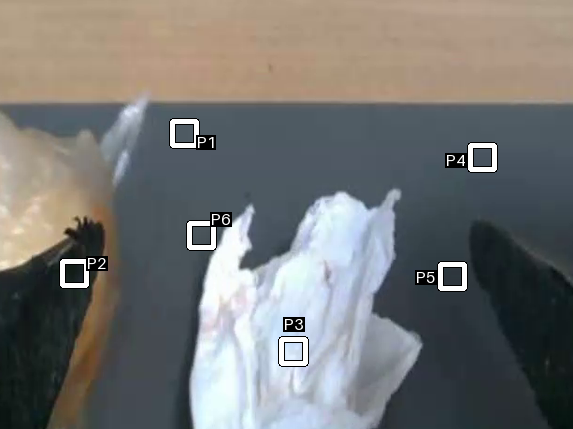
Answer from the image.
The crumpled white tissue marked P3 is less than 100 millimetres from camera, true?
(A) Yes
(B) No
B
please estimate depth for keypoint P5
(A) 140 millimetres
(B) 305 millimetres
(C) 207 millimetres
C
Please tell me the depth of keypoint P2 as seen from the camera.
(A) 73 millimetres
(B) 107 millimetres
B
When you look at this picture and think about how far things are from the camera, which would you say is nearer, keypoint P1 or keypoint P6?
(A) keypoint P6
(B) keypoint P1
A
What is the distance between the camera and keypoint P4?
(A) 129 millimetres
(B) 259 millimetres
B
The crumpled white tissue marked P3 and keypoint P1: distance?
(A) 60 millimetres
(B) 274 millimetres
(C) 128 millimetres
C
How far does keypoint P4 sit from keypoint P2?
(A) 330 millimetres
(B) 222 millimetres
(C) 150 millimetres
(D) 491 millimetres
B
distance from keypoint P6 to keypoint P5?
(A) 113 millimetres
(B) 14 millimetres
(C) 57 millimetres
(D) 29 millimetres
A
